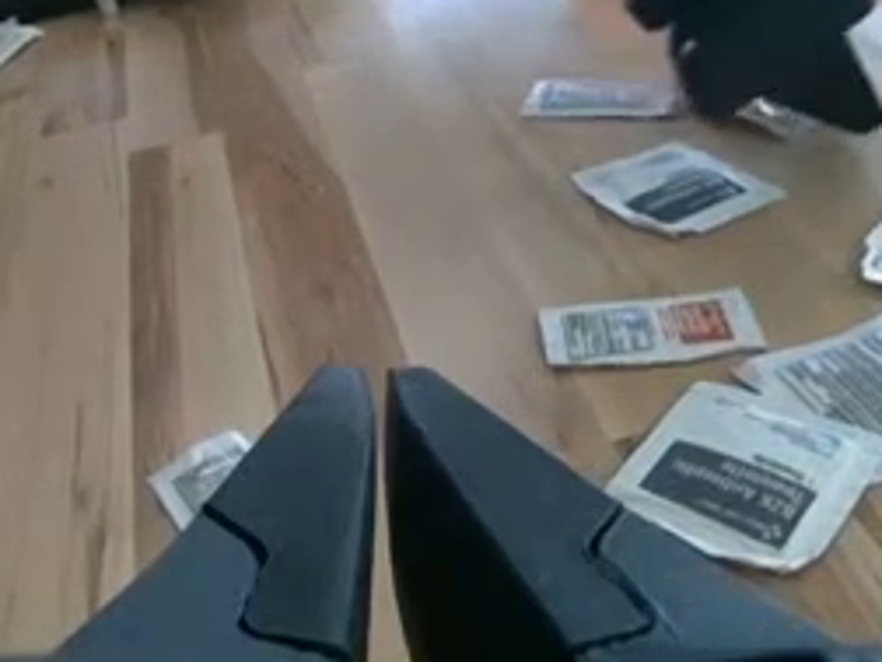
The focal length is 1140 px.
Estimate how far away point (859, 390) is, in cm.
30.2
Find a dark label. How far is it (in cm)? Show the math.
Position in the image: (715, 481)
Edge pixels: (663, 460), (797, 520)
Apparent size = sqrt((797 - 663)^2 + (520 - 460)^2) = 147 px
True size: about 3.4 cm
Distance from the camera = focal length * true size / apparent size = 1140 * 3.4 / 147 = 26.4 cm
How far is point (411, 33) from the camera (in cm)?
57.7
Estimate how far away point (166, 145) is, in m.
0.52
